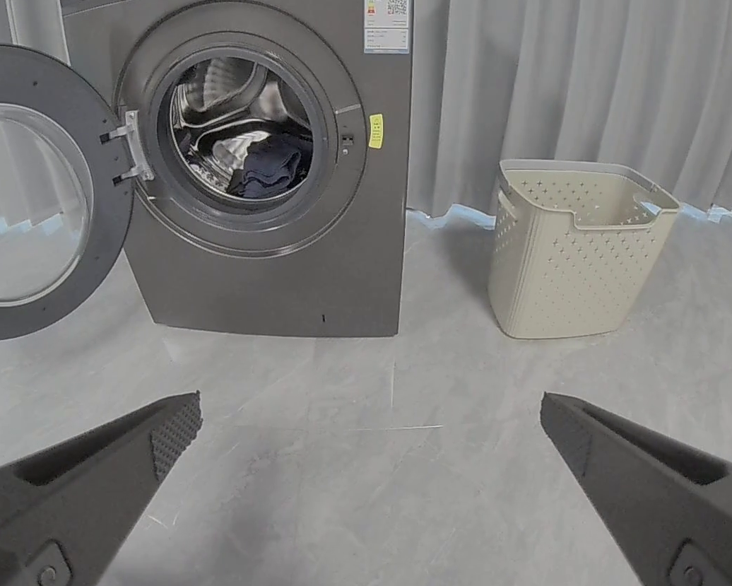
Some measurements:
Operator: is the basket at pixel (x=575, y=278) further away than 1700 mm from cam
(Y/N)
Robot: N
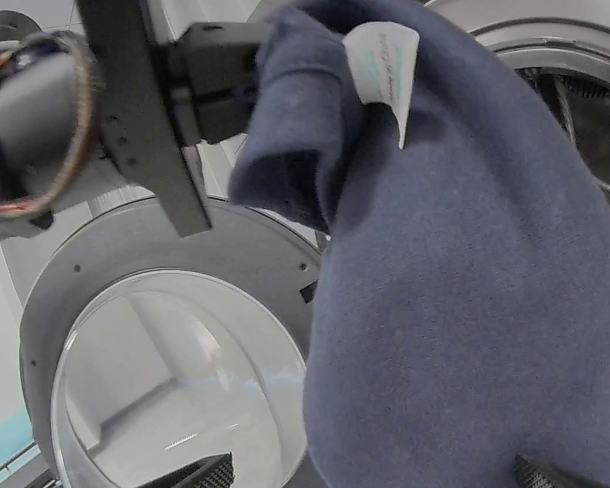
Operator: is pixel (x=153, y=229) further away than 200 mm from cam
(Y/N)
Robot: Y
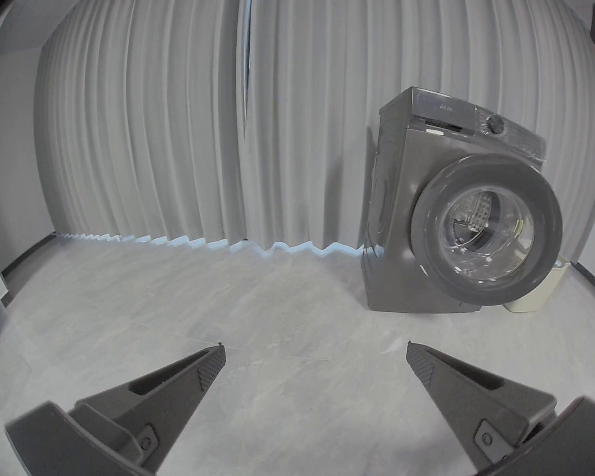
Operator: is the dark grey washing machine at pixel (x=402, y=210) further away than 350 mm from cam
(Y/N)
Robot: Y
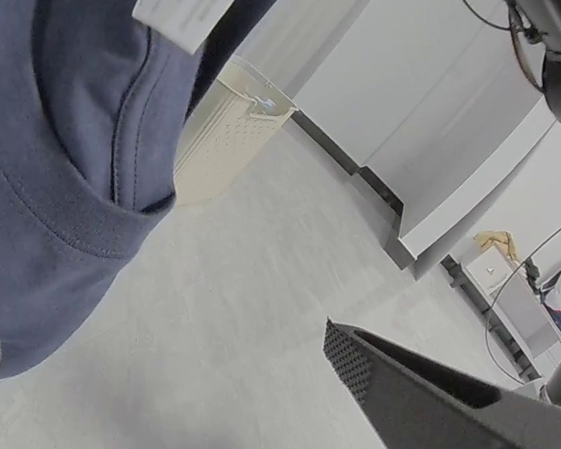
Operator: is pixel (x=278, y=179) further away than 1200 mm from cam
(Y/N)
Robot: Y
